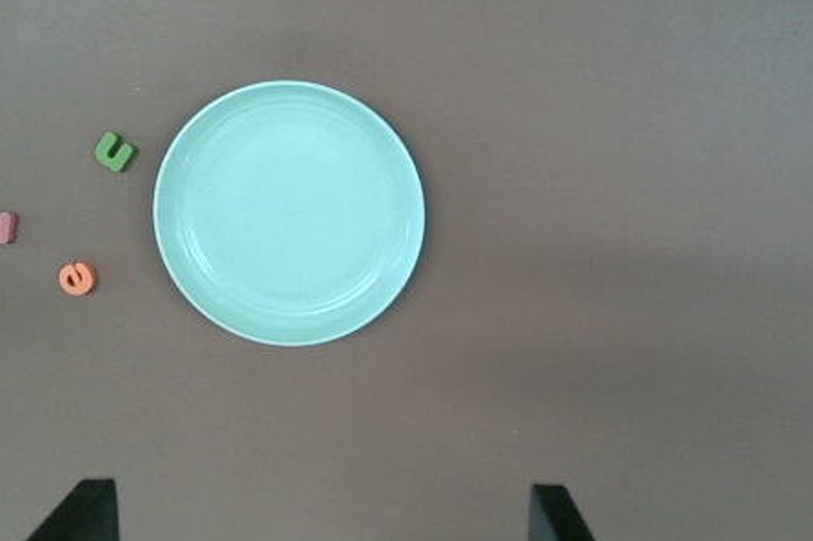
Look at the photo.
how far is the blue plate at x=289, y=200 away from the gripper tips
No need to be exact. Answer in a sentence. Measured from the fingertips, the blue plate at x=289, y=200 is 386 mm away.
